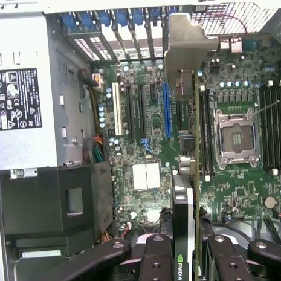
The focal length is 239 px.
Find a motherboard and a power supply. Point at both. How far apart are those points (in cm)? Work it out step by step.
Motherboard: at (240, 181), depth ≈ 41.0 cm
Power supply: at (20, 97), depth ≈ 25.4 cm
Gap across the image ≈ 30.2 cm
Depth gap = 41.0 - 25.4 = 15.6 cm
Total distance = sqrt(gap across the image^2 + depth gap^2) = sqrt(30.2^2 + 15.6^2) = 34.0 cm
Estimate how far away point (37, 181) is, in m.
0.255
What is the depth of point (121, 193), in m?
0.404
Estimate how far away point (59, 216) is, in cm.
25.6
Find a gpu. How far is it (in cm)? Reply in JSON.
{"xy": [181, 223], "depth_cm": 12.9}
